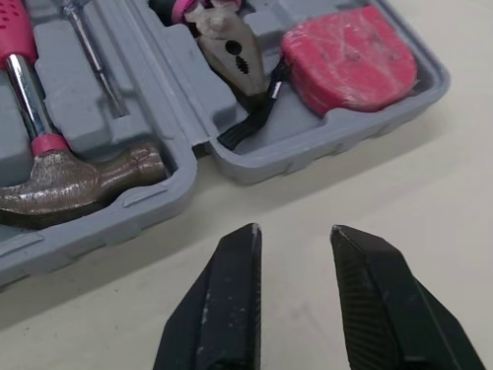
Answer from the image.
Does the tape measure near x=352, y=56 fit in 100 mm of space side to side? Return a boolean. true
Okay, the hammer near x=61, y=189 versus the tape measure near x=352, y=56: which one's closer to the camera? hammer
